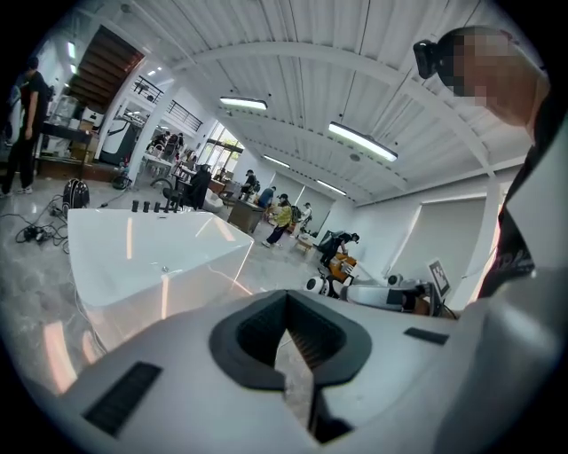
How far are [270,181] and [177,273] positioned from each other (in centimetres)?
455.6

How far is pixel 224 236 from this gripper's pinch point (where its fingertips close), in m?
1.540

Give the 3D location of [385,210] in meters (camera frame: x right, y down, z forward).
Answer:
(2.801, -0.407, 3.172)

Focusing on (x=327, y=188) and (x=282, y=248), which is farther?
(x=327, y=188)

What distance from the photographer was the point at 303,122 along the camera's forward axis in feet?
7.869

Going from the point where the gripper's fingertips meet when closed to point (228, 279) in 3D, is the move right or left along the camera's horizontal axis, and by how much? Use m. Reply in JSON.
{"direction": "left", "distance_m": 0.553}

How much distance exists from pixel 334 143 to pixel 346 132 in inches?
37.82

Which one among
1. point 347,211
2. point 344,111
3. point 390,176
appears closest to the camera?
point 344,111

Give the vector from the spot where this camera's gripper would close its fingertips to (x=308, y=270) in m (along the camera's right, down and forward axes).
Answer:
(0.550, 0.954, 2.806)

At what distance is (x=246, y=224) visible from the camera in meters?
2.888

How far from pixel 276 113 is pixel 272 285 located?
3387mm

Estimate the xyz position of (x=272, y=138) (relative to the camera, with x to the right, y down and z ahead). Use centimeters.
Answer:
(-34.0, -277.4, 386.0)

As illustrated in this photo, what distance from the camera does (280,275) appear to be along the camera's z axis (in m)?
2.208

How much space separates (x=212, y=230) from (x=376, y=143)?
2.531 meters

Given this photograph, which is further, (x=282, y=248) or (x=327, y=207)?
(x=327, y=207)

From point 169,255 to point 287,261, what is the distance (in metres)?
2.278

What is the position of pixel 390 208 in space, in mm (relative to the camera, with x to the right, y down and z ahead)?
(2819, -440, 3012)

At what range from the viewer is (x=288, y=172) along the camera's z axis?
462.8cm

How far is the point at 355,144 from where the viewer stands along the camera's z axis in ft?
7.367

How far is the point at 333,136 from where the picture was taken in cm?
240.9

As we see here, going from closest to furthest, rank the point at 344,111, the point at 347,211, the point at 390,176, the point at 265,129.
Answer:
the point at 344,111
the point at 390,176
the point at 265,129
the point at 347,211

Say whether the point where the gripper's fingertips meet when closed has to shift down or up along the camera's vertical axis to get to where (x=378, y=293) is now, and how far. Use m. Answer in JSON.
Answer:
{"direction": "down", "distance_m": 0.031}

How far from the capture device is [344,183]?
4333 millimetres

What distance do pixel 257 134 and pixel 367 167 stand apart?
351.3 centimetres

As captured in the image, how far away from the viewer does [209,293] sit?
0.934 m

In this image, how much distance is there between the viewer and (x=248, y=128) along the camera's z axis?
12.237ft
